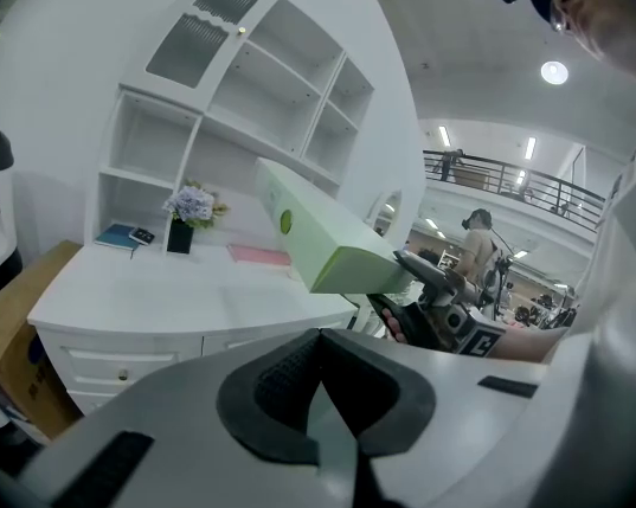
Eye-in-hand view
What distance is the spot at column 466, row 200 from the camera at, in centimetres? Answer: It's 326.5 cm away.
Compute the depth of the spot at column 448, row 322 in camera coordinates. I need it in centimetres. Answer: Roughly 19.4 cm from the viewpoint.
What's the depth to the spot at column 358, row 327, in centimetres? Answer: It's about 131.9 cm away.
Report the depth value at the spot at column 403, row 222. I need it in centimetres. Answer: It's roughly 204.6 cm from the lens.
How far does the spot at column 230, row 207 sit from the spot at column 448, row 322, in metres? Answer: I get 0.913 m.
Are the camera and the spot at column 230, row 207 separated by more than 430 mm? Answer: yes
